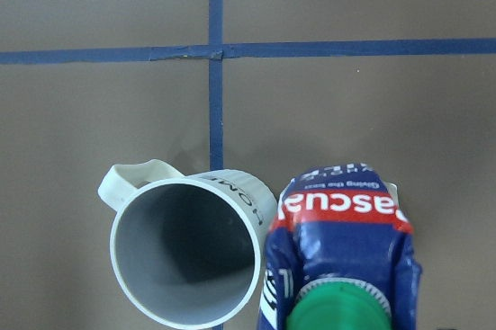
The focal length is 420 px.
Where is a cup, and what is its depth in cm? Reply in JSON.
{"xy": [189, 234], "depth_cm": 29.9}
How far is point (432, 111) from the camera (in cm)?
28.3
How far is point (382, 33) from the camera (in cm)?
28.0
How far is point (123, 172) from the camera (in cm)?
24.4
